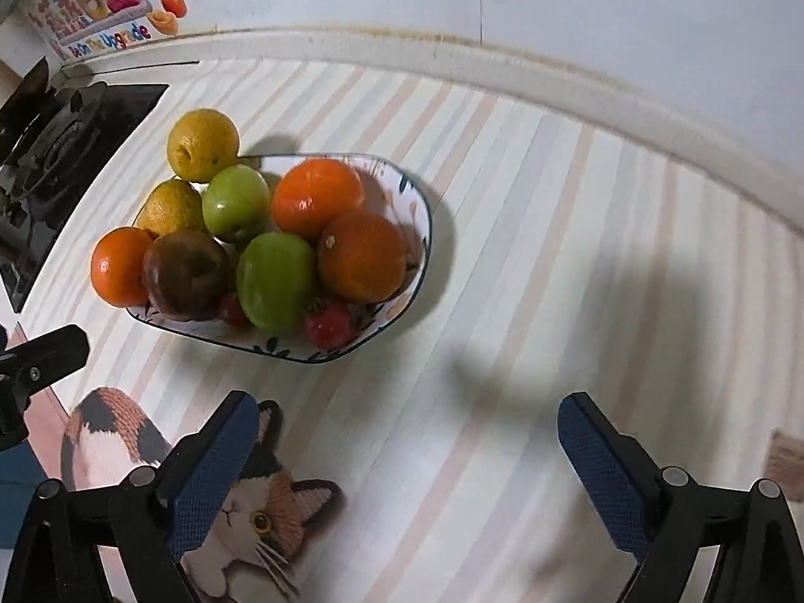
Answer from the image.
Input: From this photo, how wide is the small red tomato at column 328, row 318?
A. 2.7 centimeters B. 5.8 centimeters
Output: A.
Input: Who is nearer to the camera, the small red tomato at column 328, row 318 or the oval patterned plate?
A. the oval patterned plate B. the small red tomato
Output: B.
